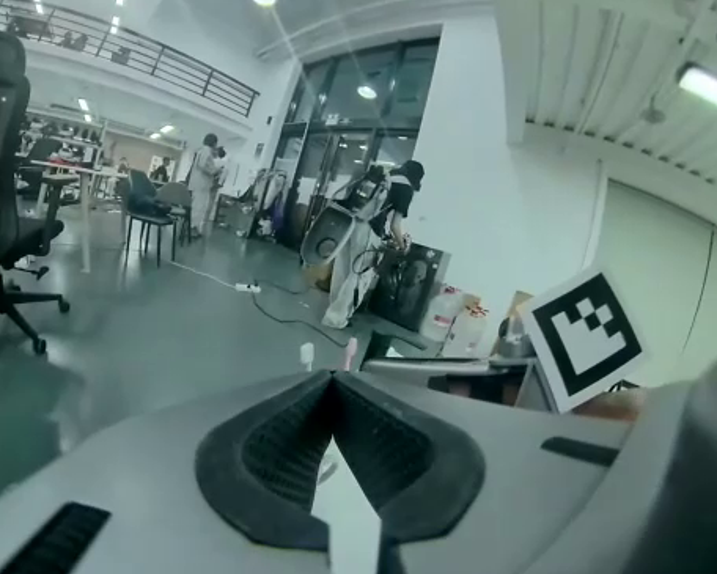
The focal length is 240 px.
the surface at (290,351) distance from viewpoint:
5 ft
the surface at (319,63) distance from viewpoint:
13 ft
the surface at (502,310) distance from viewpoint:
8 ft
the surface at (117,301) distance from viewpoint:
3 ft
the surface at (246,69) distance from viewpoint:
13 ft
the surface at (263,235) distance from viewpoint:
14 ft
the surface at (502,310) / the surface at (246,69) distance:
23 ft
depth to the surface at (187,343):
3 ft
